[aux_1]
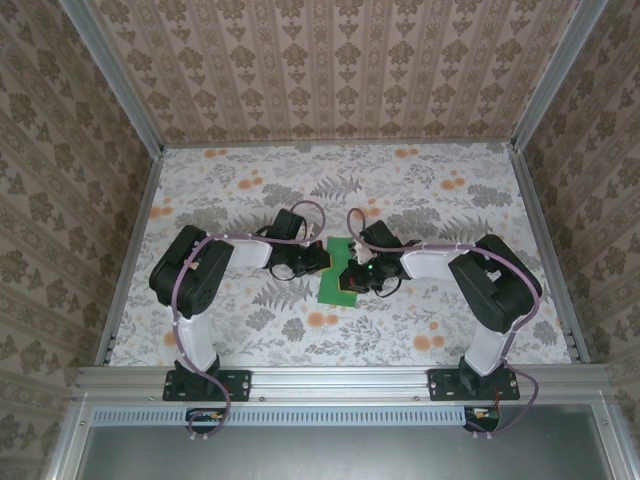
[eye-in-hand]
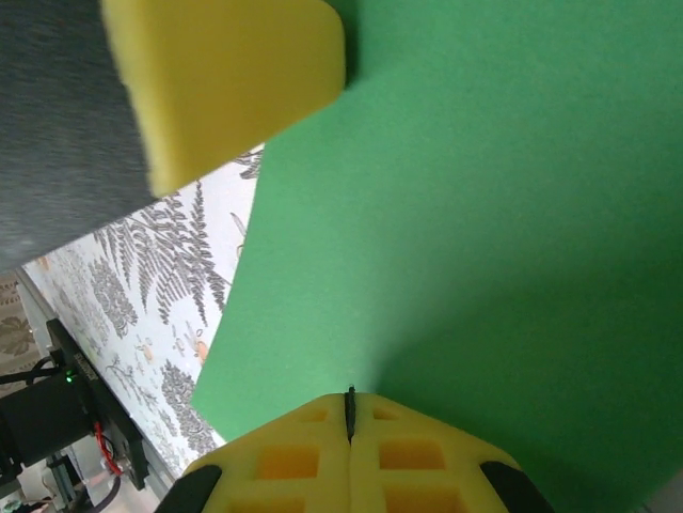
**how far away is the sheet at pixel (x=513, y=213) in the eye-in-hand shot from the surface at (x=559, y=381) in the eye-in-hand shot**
~2.8 cm

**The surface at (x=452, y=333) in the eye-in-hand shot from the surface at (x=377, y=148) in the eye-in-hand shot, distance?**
~3.8 cm

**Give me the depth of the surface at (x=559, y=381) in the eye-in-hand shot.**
~6.6 cm

